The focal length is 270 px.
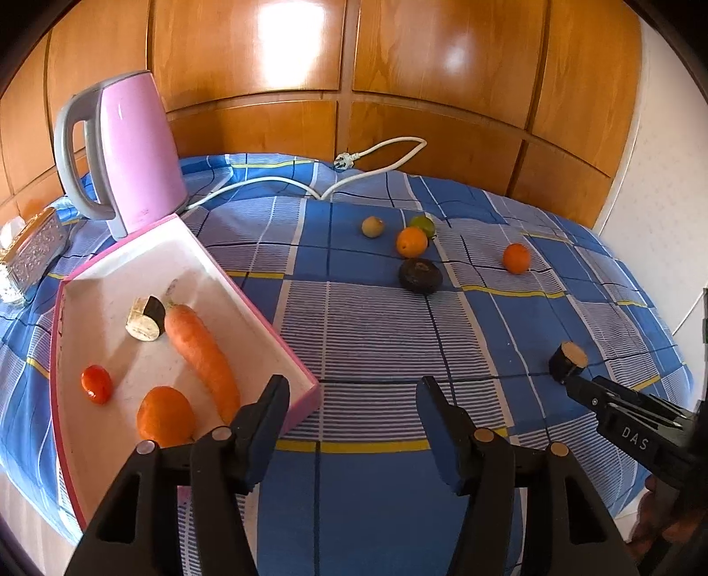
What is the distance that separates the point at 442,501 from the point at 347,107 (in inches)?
21.53

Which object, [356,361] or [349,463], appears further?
[356,361]

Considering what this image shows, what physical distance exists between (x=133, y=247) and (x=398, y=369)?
33.1 cm

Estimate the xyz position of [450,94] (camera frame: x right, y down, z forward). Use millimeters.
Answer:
(183, -395, 359)

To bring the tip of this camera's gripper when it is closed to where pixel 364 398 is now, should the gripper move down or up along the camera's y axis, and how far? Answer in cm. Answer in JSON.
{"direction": "down", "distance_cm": 2.5}

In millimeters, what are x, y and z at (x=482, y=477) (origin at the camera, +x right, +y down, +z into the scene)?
(35, 44, 55)

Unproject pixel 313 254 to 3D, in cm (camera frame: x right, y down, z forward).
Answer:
(-4.0, -5.7, 27.8)

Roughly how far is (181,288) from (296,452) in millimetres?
188

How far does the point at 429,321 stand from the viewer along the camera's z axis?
23.1 centimetres

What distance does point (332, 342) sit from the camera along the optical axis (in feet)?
0.671

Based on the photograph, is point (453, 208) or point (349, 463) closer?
point (349, 463)

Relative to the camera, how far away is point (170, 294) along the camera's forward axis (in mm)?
220

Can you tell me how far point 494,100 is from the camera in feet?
1.170

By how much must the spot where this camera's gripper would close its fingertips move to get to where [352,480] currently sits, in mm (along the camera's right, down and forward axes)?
(1, 64, 4)

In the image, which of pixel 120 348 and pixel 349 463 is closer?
pixel 349 463

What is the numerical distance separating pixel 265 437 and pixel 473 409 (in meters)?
0.150

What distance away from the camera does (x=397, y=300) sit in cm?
24.5

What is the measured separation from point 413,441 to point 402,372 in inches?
2.09

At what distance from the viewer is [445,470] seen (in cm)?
7.0

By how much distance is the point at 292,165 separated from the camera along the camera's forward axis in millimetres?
438

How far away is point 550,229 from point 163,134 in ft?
2.239

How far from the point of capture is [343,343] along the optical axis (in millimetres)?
206

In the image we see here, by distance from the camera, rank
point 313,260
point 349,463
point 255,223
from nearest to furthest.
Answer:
point 349,463 → point 313,260 → point 255,223

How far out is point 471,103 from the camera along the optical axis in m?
0.368

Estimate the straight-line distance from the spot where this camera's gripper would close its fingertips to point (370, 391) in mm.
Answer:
53

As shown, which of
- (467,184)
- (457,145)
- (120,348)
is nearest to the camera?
(120,348)

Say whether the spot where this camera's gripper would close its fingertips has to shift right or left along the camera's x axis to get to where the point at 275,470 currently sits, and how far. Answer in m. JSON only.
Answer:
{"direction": "left", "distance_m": 0.043}
